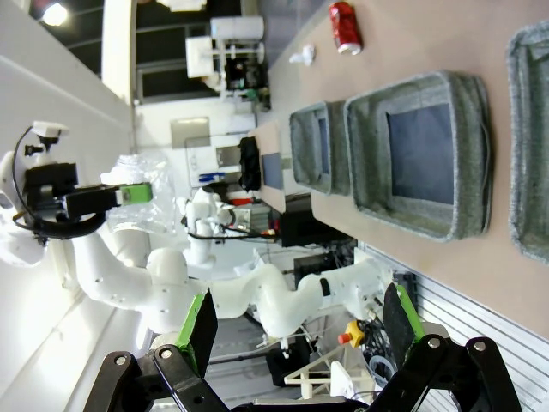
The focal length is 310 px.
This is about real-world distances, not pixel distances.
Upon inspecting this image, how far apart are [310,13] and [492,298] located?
3.086 m

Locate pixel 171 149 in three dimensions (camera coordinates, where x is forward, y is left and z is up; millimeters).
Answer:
(5876, 1930, 1283)

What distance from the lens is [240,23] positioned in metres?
4.387

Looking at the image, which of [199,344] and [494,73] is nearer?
[199,344]

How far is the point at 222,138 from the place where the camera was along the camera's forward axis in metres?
5.970

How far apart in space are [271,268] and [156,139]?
18.369ft

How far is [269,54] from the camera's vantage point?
4.345 metres

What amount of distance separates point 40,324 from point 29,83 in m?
1.869

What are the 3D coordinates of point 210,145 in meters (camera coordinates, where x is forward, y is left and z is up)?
(5.959, 1.169, 1.360)

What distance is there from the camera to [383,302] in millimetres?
893

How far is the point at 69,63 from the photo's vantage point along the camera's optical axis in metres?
2.613

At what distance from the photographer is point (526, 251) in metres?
0.229

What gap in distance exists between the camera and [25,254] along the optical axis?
0.391 meters

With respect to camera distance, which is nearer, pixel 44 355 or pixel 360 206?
pixel 360 206

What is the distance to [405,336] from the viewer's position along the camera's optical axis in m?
0.106

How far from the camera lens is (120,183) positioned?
1.280 ft

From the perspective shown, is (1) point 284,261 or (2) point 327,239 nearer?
(2) point 327,239

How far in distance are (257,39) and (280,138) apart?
3.706 meters

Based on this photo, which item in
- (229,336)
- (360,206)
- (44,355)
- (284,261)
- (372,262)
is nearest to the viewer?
(360,206)

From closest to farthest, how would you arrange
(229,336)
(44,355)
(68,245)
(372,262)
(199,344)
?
(199,344) → (372,262) → (44,355) → (68,245) → (229,336)

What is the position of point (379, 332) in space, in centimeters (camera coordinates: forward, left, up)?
(93.3, -35.4, -38.0)

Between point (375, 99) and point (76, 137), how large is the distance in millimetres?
3411

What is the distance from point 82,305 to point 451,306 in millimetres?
2904
